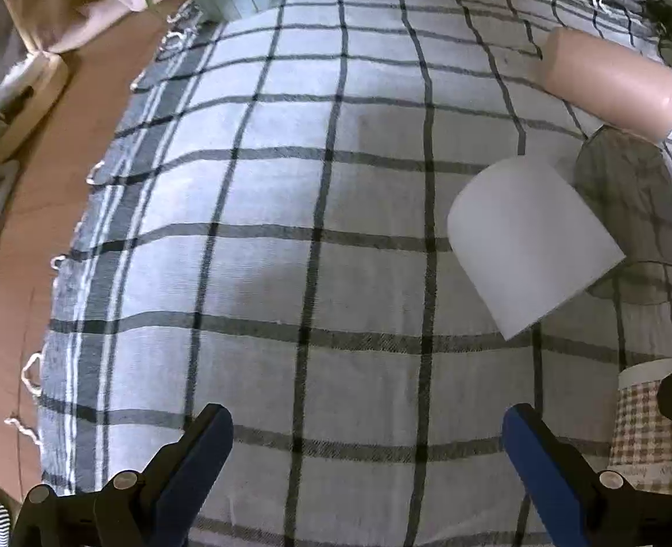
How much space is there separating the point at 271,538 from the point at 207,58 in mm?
360

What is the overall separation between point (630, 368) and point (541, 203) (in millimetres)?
103

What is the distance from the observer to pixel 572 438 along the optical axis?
139 millimetres

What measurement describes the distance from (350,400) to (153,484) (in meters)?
0.108

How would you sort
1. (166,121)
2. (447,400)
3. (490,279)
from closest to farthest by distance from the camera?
1. (490,279)
2. (447,400)
3. (166,121)

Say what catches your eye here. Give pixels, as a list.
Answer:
- wooden table (84, 109)

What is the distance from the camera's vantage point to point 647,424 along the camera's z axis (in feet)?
0.340

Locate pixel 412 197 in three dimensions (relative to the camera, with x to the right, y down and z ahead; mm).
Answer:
(42, -44, 193)

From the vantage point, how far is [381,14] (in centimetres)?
26.6

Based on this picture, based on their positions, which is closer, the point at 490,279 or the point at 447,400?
the point at 490,279

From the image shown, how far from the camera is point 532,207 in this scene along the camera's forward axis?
0.397ft

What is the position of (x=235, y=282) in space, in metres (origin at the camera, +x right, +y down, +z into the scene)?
(-0.054, 0.004, 0.185)

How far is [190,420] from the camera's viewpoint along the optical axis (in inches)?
6.37

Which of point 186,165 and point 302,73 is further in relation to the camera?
point 302,73

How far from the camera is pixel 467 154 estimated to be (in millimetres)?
201

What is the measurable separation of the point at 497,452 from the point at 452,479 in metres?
0.026

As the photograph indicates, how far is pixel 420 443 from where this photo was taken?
0.488ft

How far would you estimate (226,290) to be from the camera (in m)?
0.184
